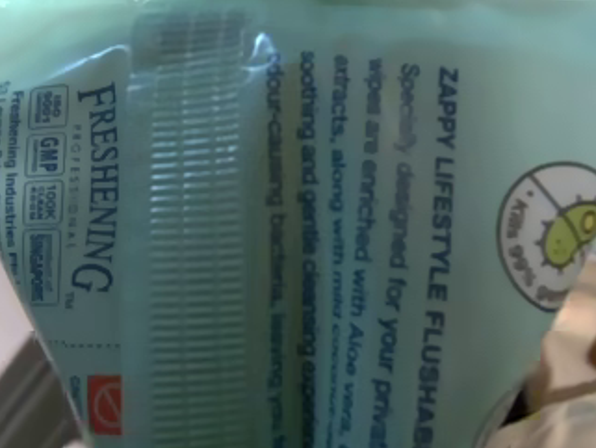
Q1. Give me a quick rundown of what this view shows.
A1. A shiny pale green plastic packet with dark printed text fills most of the frame, turned so the writing runs sideways. A ridged seam runs down it, and there's a round germ logo near the right edge. Parts of some beige and grey items show at the lower corners.

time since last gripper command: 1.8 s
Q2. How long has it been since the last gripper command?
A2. 1.8 s

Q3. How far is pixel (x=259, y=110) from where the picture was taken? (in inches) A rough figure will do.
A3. About 3 inches from the camera.

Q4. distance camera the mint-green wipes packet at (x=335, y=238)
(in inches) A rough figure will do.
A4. The camera is 3 inches from the mint-green wipes packet at (x=335, y=238).

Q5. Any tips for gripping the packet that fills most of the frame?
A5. Grip it gently but securely, since the plastic film looks slick and flexible.

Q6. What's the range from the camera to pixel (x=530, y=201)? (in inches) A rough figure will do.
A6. It's roughly 3 inches from the lens.

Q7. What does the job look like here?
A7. Possibly picking up or inspecting a packaged item, though one close-up frame doesn't confirm it.

